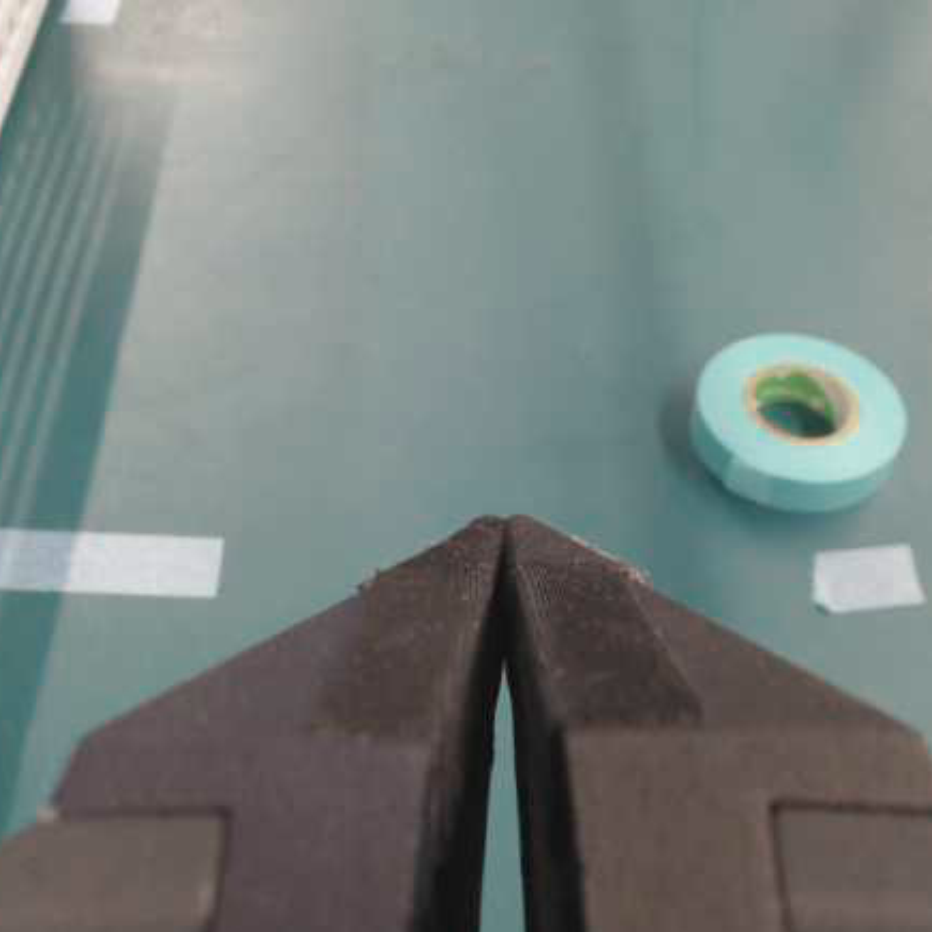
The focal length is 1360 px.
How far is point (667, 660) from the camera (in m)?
0.10
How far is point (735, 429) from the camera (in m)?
0.35
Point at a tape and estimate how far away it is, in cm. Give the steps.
Position in the image: (798, 423)
Endpoints: (693, 423), (905, 423)
Apparent size = 905 - 693 = 212 px
Real size ≈ 5.5 cm
Distance = focal length * real size / apparent size = 1360 * 5.5 / 212 = 35.3 cm
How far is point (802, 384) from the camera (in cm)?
36.9
